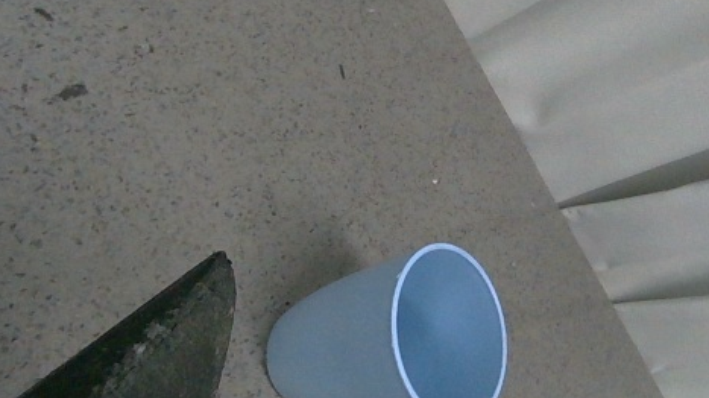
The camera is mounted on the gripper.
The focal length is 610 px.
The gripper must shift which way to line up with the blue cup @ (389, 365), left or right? left
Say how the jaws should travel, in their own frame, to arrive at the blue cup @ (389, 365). left 24 mm, down 116 mm, forward 90 mm
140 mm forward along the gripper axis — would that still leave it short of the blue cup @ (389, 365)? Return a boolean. false
